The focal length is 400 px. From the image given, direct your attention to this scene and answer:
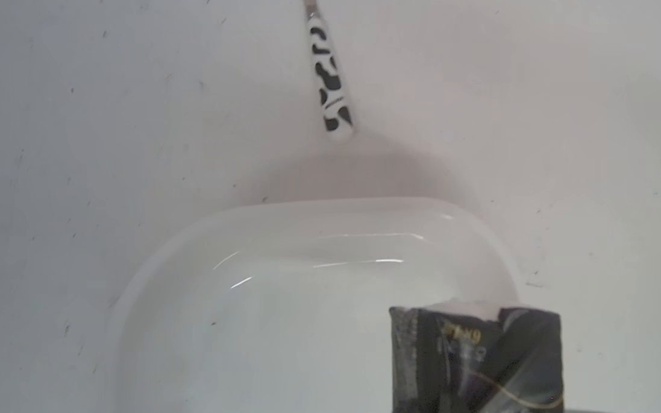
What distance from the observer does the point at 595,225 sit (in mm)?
264

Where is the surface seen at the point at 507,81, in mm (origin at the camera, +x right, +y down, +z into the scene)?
(134, -89, 282)

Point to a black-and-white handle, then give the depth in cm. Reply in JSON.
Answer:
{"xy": [327, 75], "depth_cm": 26.0}

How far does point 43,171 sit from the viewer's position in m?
0.235

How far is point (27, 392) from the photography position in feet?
0.704

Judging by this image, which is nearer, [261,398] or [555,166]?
[261,398]

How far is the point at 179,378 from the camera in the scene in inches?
8.65

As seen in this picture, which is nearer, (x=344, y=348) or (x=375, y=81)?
(x=344, y=348)

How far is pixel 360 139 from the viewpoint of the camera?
10.13 inches

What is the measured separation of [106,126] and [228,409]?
0.155m

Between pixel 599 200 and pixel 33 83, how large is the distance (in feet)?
1.183

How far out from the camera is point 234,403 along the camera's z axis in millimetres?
218

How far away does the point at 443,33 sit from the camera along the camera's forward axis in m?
0.285

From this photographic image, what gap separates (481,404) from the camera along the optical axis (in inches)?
3.67

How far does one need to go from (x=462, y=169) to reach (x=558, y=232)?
0.255 ft

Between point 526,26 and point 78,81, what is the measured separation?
309 millimetres

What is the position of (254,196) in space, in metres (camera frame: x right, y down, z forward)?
(-0.041, -0.006, 0.243)

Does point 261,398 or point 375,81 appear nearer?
point 261,398
